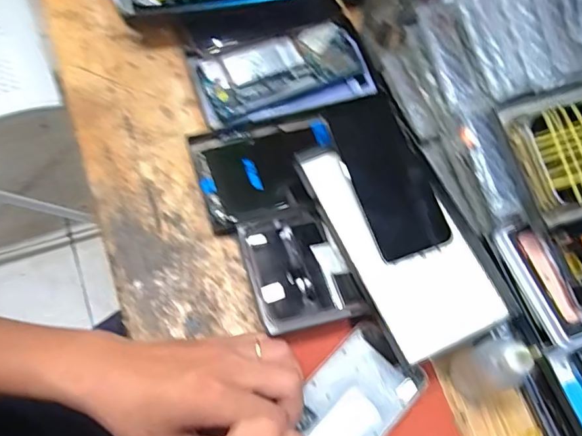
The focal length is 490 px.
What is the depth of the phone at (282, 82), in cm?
48.2
